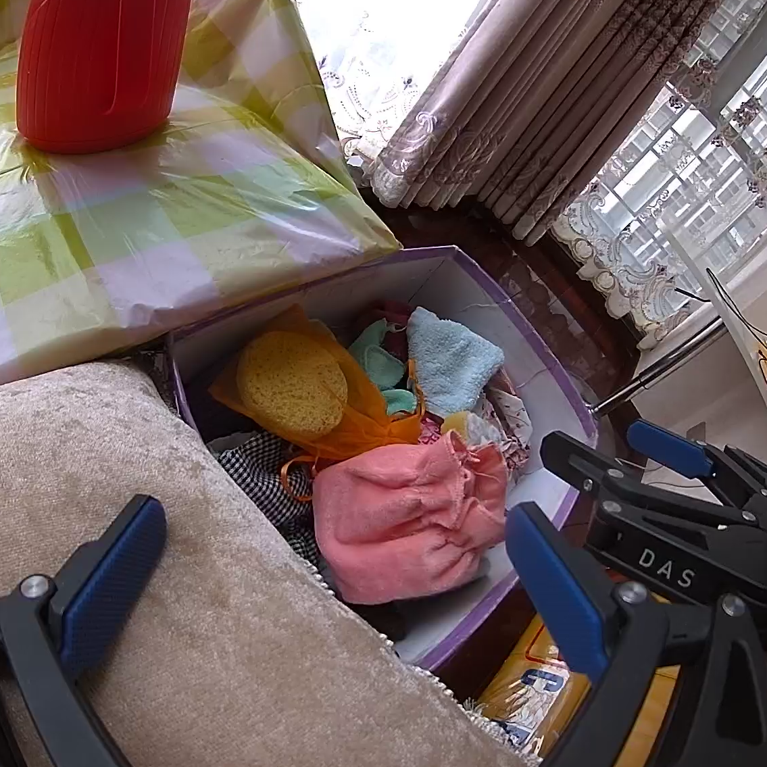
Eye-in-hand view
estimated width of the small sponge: 3.1 inches
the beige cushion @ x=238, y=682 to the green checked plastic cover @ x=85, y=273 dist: 8.2 inches
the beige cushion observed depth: 2.9 inches
